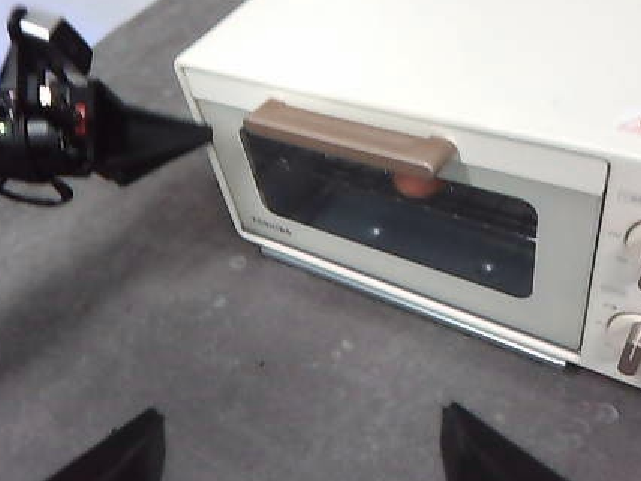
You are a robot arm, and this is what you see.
Q1. Depth to the point at (619, 113), please. [inches]
A1. About 13.7 in.

Q2. Given the point at (159, 435) and the point at (38, 319), return the one farther from the camera.
A2. The point at (38, 319).

Q3. Checking: how far is the point at (490, 280) from my camera right now? [inches]
A3. About 18.0 in.

